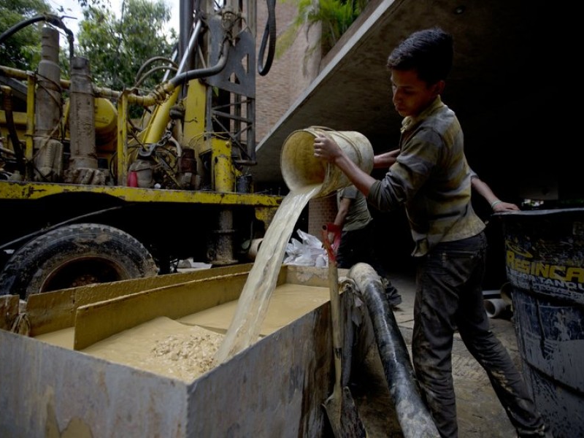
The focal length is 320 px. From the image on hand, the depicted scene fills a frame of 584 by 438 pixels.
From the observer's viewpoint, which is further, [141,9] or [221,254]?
[141,9]

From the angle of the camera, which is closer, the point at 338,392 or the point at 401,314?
the point at 338,392

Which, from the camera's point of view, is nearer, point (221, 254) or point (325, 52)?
point (221, 254)

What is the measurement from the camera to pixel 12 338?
1.16 meters

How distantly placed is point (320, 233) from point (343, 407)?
23.5ft

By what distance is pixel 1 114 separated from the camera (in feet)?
17.5

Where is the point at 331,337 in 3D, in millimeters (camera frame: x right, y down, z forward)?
(222, 659, 1792)

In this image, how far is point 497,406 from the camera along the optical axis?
2.21 metres

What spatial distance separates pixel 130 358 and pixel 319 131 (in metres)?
1.39

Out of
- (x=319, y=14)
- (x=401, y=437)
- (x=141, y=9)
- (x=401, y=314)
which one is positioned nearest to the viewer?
(x=401, y=437)

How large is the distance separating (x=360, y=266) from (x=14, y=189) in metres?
2.96

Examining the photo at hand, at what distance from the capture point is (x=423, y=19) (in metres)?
3.09

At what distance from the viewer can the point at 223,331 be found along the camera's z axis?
1819 millimetres

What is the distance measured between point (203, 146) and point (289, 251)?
2.41 meters

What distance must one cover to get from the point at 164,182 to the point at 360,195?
2.53 m

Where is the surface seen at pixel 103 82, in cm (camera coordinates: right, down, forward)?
(-714, -516, 1230)

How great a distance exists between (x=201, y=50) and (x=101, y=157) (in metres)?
2.94

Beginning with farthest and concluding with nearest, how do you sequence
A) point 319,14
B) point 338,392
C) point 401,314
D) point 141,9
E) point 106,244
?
point 141,9, point 319,14, point 401,314, point 106,244, point 338,392

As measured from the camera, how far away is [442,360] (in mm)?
1609

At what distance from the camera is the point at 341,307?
1972mm

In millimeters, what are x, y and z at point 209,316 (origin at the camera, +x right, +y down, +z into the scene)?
(-540, 642, 2134)

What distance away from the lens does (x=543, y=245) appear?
1.63 meters

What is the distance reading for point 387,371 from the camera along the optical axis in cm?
157
